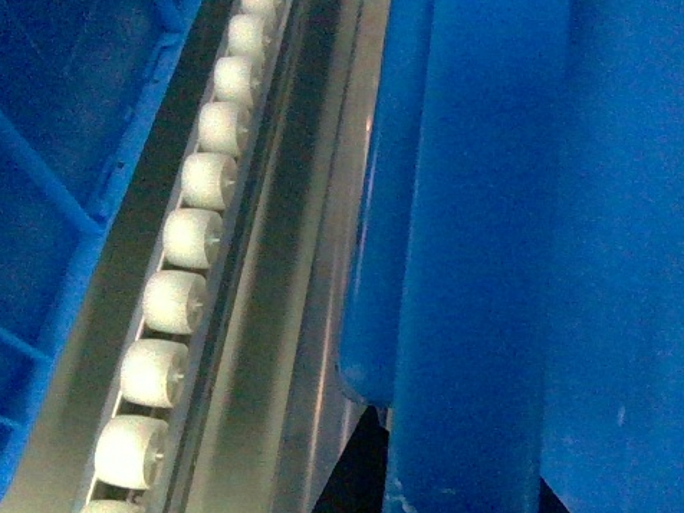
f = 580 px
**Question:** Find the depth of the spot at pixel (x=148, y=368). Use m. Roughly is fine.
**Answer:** 0.26

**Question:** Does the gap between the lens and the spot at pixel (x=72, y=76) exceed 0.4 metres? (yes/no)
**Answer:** No

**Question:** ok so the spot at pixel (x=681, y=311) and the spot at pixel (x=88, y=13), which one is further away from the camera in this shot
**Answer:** spot at pixel (x=88, y=13)

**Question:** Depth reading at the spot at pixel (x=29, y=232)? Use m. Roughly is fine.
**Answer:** 0.24

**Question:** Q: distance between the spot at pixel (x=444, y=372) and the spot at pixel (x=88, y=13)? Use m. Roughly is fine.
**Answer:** 0.27

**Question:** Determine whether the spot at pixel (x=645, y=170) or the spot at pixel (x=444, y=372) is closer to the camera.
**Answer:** spot at pixel (x=444, y=372)

